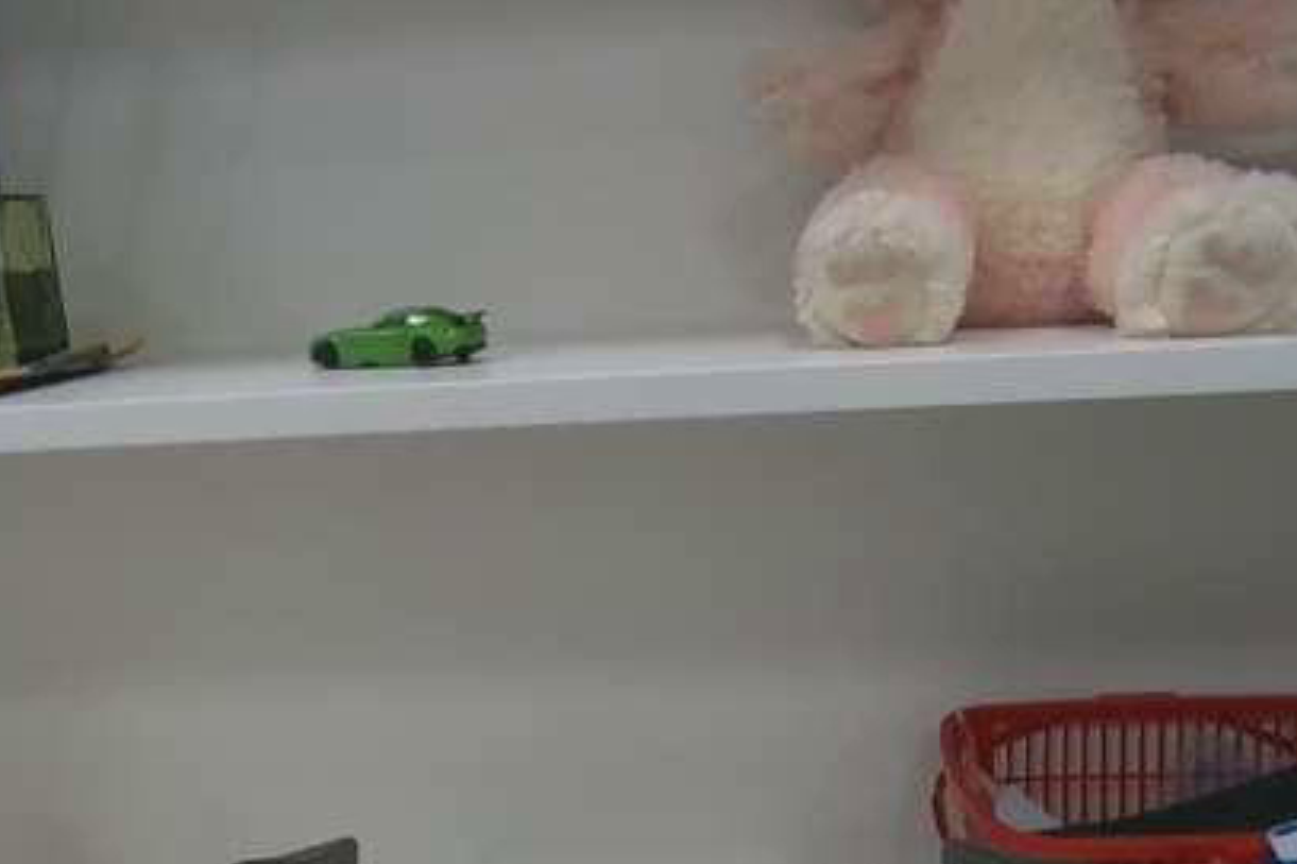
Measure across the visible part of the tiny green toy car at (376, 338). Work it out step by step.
Physical size: about 7.7 cm
Edges: (316, 341), (485, 335)
Size in the image = sqrt((485 - 316)^2 + (341 - 335)^2) = 169 px
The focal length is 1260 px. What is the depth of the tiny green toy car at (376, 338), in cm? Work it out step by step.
Distance = focal length * physical size / size in the image = 1260 * 7.7 / 169 = 57.4 cm
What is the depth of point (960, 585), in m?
0.731
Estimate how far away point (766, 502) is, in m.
0.726
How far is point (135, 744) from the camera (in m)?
0.800
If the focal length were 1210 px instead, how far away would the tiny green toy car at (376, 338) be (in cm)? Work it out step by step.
Distance = focal length * physical size / size in the image = 1210 * 7.7 / 169 = 55.1 cm
